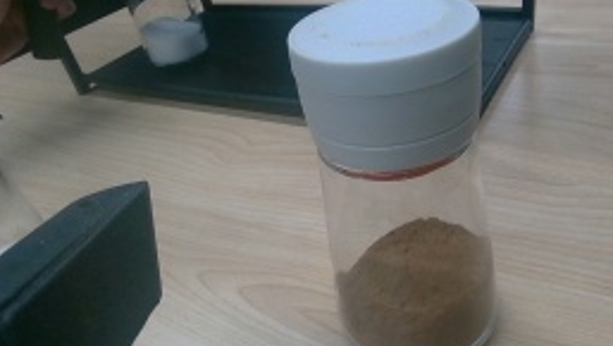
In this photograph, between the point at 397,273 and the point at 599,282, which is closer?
the point at 397,273

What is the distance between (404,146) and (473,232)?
0.06m

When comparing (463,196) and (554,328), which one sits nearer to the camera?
(463,196)

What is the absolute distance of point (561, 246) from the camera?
274 millimetres

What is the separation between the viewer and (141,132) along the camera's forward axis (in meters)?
0.49

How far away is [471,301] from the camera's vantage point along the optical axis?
0.694 feet

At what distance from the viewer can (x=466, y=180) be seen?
0.19 meters

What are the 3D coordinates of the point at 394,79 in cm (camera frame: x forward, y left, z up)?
(15.2, -2.6, 2.8)

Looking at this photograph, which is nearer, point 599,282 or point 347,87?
point 347,87

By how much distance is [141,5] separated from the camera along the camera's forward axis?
1.742 ft

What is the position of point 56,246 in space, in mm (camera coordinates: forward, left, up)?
(72, 33, -10)

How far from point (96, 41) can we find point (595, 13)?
0.67 m

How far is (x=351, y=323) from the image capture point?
23.1cm

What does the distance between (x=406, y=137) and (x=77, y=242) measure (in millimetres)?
112

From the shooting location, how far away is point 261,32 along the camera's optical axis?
2.006ft

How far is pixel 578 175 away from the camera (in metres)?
0.31

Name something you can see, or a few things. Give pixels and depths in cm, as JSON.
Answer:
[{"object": "brown-powder jar", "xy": [399, 175], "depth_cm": 17.4}]

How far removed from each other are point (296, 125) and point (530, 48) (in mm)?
239
